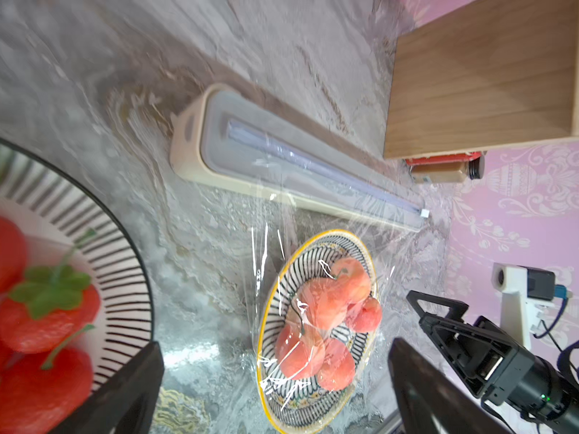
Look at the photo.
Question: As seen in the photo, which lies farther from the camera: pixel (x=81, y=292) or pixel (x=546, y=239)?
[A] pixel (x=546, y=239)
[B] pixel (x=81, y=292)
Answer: [A]

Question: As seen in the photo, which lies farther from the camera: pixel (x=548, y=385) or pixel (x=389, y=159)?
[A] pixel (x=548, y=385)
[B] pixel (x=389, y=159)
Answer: [B]

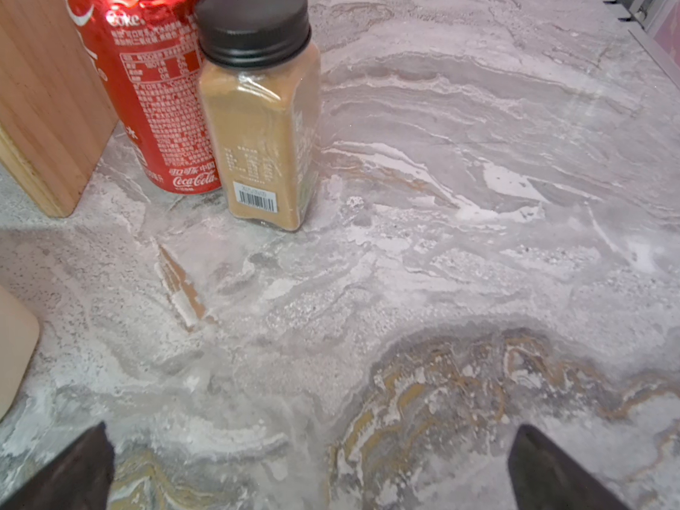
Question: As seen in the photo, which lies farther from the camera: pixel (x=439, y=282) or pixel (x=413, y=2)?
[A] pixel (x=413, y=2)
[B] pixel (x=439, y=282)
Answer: [A]

